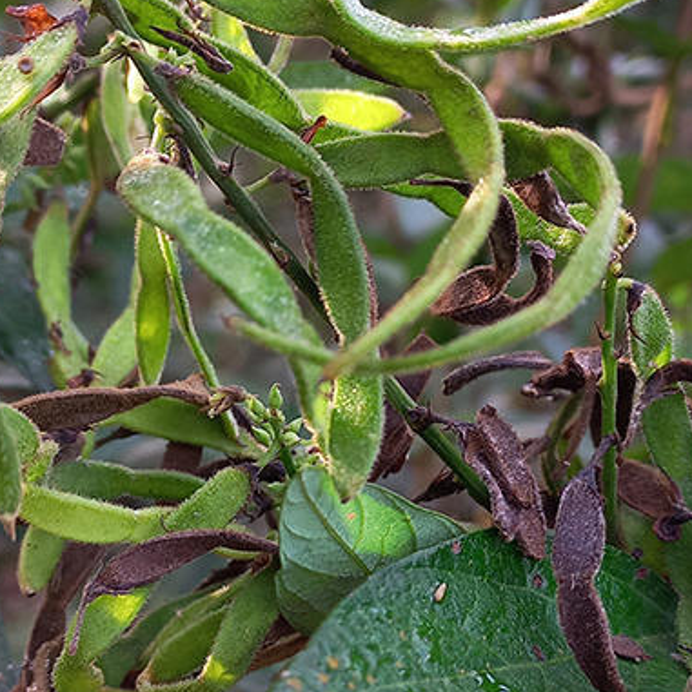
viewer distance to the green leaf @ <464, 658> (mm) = 194
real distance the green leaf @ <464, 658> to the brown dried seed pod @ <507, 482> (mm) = 29
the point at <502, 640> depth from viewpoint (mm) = 199
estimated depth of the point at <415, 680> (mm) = 186
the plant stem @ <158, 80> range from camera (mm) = 191
